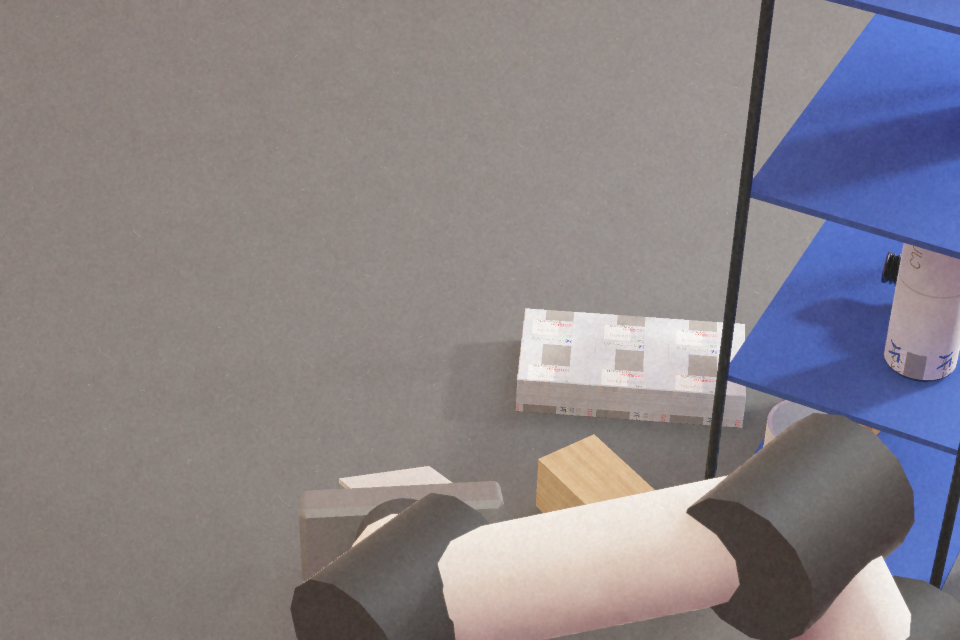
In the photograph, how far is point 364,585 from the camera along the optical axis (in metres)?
1.277

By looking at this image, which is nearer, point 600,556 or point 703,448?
point 600,556

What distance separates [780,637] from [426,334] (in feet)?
2.191

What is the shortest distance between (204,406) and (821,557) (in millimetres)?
701

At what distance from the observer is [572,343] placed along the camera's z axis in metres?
1.808

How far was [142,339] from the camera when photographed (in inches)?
73.03

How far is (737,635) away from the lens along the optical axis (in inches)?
62.73

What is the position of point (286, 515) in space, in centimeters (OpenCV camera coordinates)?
(-15.2, 15.4, 168.4)

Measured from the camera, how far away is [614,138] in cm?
212.7

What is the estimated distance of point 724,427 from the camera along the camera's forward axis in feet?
5.845

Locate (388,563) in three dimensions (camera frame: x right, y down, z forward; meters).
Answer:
(-0.055, 0.147, 1.292)

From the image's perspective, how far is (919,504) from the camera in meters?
1.704

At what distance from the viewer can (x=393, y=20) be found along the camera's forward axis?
2300 mm

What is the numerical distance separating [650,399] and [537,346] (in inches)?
4.24

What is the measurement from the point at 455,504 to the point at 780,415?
1.414 ft

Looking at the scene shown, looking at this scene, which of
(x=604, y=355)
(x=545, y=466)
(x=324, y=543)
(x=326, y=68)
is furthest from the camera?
(x=326, y=68)

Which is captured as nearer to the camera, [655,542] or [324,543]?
[655,542]
